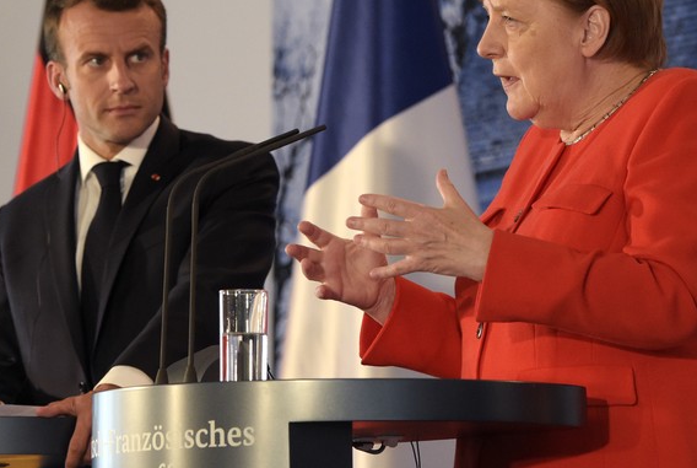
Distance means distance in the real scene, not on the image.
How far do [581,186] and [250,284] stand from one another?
5.15 feet

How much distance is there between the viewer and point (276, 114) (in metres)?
9.14

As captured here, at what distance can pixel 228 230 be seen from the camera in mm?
5551

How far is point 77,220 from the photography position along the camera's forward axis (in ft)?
19.3

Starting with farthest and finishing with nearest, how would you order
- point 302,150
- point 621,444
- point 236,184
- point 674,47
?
point 302,150 → point 674,47 → point 236,184 → point 621,444

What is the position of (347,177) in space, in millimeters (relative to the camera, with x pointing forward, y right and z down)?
(7712, -2, -153)

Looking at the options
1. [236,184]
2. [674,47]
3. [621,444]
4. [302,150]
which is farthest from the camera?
[302,150]

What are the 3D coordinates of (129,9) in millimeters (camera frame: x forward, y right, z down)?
(6153, -474, -486)

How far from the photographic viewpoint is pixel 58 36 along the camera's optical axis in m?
6.26

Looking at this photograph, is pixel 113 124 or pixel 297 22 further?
pixel 297 22

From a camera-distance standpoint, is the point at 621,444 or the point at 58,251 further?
the point at 58,251

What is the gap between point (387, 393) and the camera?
3.24m

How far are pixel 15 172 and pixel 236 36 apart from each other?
1234 millimetres

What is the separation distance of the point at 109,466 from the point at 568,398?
0.57m

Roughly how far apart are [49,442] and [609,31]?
1071mm

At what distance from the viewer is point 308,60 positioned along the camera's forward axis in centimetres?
903

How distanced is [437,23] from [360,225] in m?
4.30

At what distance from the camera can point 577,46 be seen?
13.6ft

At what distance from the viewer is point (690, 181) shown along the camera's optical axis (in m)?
3.67

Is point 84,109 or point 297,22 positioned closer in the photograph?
point 84,109

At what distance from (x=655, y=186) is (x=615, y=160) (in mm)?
227

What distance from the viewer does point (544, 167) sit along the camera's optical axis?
4233 mm

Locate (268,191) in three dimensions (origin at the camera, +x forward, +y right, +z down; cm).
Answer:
(580, -16, -9)
